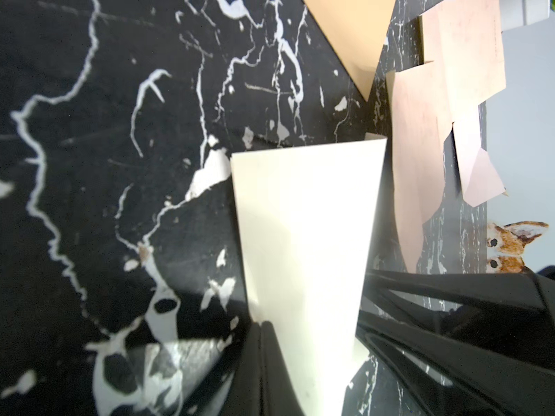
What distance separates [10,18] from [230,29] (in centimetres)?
6.1

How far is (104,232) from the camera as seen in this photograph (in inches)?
2.32

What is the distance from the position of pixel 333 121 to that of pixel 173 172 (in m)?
0.093

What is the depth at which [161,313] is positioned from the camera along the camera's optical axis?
69 mm

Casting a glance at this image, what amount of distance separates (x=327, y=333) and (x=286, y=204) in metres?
0.067

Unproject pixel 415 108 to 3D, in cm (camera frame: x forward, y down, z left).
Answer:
(19.7, -7.6, -11.2)

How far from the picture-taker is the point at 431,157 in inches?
9.42

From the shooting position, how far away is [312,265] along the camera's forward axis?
10.8cm

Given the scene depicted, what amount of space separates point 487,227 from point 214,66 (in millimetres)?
616

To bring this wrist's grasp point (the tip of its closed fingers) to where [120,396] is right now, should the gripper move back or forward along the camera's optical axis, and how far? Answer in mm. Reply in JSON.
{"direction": "back", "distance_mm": 34}

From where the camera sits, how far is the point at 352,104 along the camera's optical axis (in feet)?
0.467

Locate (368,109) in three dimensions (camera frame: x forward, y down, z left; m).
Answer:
(0.156, -0.061, -0.059)

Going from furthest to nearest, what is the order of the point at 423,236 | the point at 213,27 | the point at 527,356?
the point at 423,236 > the point at 527,356 > the point at 213,27

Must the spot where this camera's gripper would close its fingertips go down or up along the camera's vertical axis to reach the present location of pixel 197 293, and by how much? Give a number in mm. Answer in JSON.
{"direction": "up", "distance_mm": 22}

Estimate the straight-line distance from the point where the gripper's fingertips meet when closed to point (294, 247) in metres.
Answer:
0.036

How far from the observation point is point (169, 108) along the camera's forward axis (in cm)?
7.0

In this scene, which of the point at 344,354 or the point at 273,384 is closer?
the point at 273,384

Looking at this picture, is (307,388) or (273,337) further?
(307,388)

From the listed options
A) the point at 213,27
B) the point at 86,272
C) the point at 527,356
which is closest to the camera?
the point at 86,272

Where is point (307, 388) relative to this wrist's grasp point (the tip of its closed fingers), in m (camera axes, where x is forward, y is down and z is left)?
(0.019, 0.033, -0.021)

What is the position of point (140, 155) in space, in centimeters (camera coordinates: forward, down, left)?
(6.5, -1.4, 4.0)

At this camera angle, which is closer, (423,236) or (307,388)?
(307,388)

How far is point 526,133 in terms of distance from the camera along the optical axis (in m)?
0.564

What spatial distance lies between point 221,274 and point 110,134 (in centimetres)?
5.3

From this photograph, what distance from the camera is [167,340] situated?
2.77 inches

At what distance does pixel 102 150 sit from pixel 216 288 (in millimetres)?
53

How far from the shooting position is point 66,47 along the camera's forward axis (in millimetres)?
53
